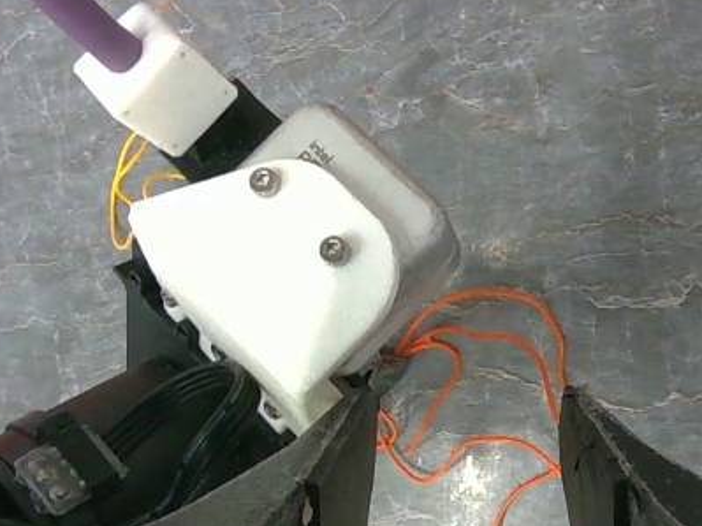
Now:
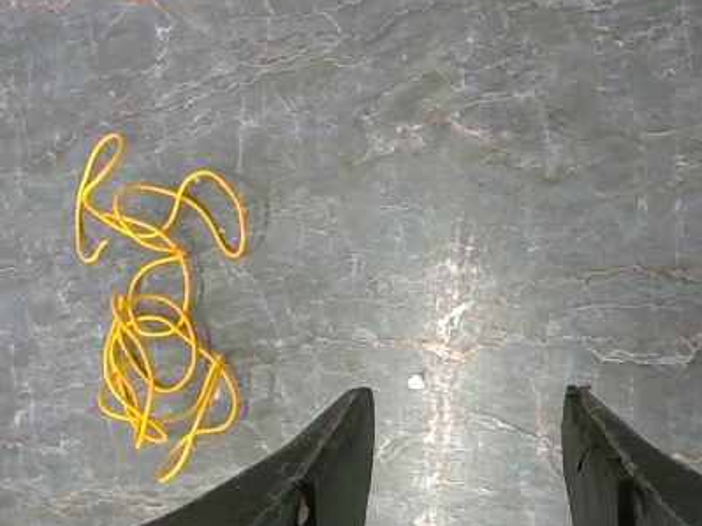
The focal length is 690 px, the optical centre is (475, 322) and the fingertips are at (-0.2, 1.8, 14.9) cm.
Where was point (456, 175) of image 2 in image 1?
[454, 142]
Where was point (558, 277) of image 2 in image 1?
[554, 231]
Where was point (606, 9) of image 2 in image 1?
out of view
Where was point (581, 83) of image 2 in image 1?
[566, 47]
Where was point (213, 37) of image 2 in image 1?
[229, 34]
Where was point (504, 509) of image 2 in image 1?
[512, 458]
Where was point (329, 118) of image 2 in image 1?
[336, 99]
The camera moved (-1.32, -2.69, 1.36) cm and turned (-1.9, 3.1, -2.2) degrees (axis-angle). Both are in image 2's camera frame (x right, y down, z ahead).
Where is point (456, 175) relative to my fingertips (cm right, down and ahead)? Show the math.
Same point in image 1: (454, 142)
Lens distortion: small
With the camera's turn undone = (454, 142) rotated by (1.9, -3.1, 2.2) degrees = (424, 115)
Parallax in y = 115 - 175 = -60 px
Pixels from centre = 115 - 322 = -207 px
Depth = (focal length * move down - pixels from centre * move ahead) / parallax = (690 * (-2.69) - (-207) * 1.36) / (-60) = (-1856.1 - (-281.52)) / (-60) = -1574.58 / (-60) = 26.2 cm
Right of the camera = (x - centre x) * depth / focal length = (456 - 475) * 26.2 / 690 = -0.7 cm
Down from the camera = (y - centre y) * depth / focal length = (175 - 322) * 26.2 / 690 = -5.6 cm
Offset = (right, down, depth) - fingertips = (-0.7, -5.6, 26.2) - (-0.2, 1.8, 14.9) = (-0.5, -7.4, 11.3) cm
Between the fingers? no
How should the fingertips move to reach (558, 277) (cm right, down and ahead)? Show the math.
Same point in image 1: (554, 231)
Lens distortion: small
With the camera's turn undone = (554, 231) rotated by (1.9, -3.1, 2.2) degrees = (521, 211)
Parallax in y = 211 - 277 = -66 px
Pixels from centre = 211 - 322 = -111 px
Depth = (focal length * move down - pixels from centre * move ahead) / parallax = (690 * (-2.69) - (-111) * 1.36) / (-66) = (-1856.1 - (-150.96)) / (-66) = -1705.14 / (-66) = 25.8 cm
Right of the camera = (x - centre x) * depth / focal length = (558 - 475) * 25.8 / 690 = 3.1 cm
Down from the camera = (y - centre y) * depth / focal length = (277 - 322) * 25.8 / 690 = -1.7 cm
Offset = (right, down, depth) - fingertips = (3.1, -1.7, 25.8) - (-0.2, 1.8, 14.9) = (3.3, -3.5, 10.9) cm
Between the fingers? no
